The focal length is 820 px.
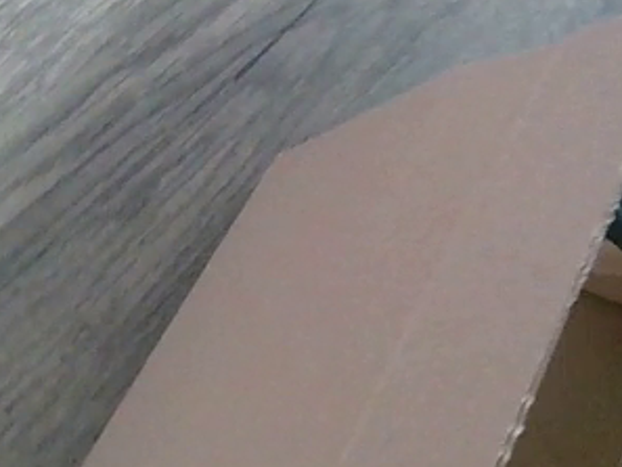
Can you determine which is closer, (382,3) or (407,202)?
(407,202)

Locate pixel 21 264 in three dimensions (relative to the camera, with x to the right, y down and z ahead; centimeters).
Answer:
(-9.8, 1.1, 27.4)

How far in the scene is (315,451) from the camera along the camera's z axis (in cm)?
15.0

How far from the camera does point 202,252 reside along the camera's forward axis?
0.29 m

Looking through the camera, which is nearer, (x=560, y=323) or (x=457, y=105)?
(x=560, y=323)

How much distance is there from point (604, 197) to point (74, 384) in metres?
0.19

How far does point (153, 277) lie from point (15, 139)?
69 millimetres

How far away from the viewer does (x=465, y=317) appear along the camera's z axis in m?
0.14

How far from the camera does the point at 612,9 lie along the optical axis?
0.38 meters

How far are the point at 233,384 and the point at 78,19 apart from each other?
6.66 inches

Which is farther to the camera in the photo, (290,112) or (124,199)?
(290,112)

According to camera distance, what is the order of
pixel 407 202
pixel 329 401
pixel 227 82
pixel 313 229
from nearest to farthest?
1. pixel 329 401
2. pixel 407 202
3. pixel 313 229
4. pixel 227 82

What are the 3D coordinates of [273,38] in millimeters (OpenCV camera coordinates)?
(-15, -77, 324)

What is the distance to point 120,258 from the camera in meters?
0.28

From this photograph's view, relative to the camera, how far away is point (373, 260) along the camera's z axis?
181 mm

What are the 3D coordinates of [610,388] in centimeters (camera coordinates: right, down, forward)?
(8.2, 4.2, 23.0)

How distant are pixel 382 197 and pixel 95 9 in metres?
0.16

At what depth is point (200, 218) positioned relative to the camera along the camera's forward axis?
0.30 m

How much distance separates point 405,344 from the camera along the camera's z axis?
0.15 m

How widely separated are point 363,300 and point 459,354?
1.52 inches

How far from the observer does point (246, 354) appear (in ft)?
0.66

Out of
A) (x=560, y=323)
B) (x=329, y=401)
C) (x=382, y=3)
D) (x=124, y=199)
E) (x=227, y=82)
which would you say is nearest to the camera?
(x=560, y=323)

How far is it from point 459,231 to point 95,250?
160mm
